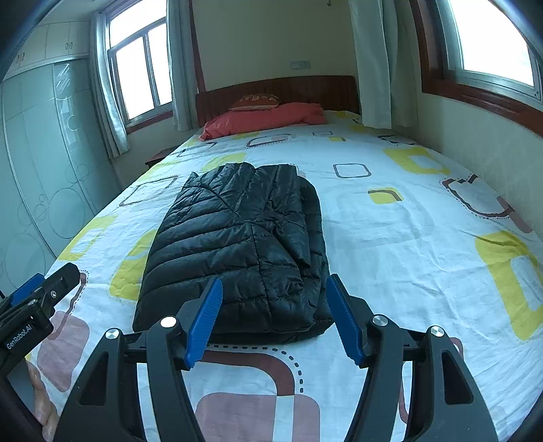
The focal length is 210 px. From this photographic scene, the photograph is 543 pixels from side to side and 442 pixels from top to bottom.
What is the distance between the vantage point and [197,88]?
1596mm

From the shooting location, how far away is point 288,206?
0.279 m

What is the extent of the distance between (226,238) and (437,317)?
293 millimetres

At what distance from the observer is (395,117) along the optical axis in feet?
2.583

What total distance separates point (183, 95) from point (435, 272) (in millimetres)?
2140

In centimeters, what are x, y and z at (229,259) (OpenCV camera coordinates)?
(-4.3, 3.1, 20.5)

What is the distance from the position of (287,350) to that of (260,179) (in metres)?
0.250

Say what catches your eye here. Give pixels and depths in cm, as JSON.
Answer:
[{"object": "black quilted puffer jacket", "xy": [244, 245], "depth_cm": 21.3}]

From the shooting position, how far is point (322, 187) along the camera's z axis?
51.7 cm

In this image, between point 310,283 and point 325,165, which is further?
point 325,165

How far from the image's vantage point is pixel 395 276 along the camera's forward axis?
264mm

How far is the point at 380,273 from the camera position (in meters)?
0.275

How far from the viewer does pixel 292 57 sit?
1.449 meters

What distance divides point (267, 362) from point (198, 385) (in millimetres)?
84

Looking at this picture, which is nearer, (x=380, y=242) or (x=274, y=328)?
(x=274, y=328)

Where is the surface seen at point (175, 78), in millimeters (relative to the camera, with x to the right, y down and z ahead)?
(-898, -1383, 1409)

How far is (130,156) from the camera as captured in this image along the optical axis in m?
1.964

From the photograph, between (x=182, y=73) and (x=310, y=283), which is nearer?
(x=310, y=283)
